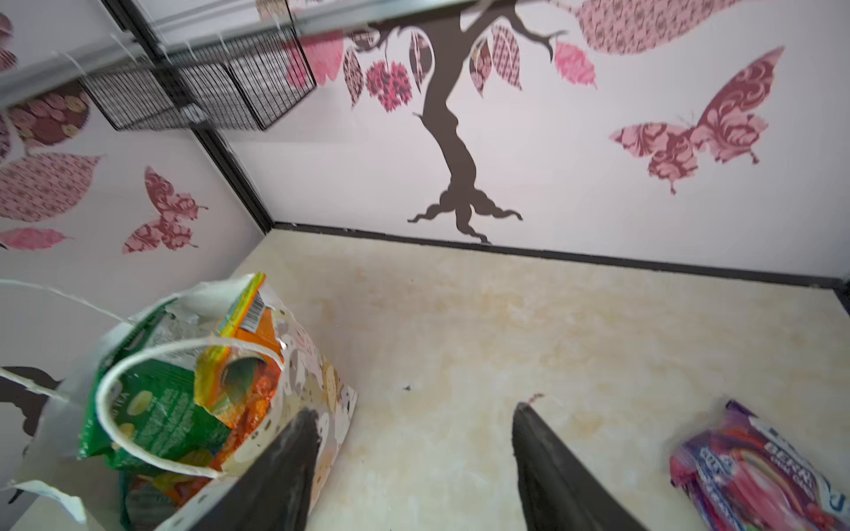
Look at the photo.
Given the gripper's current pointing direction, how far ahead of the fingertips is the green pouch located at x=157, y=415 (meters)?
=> Approx. 0.11 meters
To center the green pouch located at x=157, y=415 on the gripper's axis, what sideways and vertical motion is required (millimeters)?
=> 232 millimeters left; 153 millimeters down
